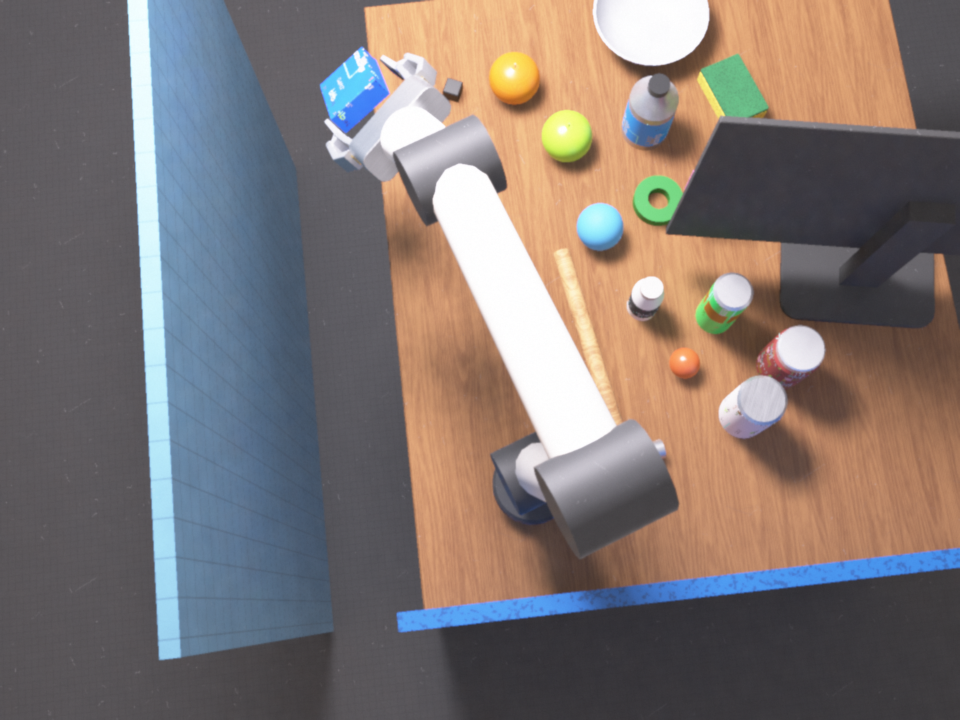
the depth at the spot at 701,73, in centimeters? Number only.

164

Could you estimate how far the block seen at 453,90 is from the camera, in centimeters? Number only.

164

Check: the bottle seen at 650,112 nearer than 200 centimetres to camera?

yep

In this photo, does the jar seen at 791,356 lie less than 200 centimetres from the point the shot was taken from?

yep

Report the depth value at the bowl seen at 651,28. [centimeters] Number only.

168

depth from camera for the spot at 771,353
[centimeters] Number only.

148

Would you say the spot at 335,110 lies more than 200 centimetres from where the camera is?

nope

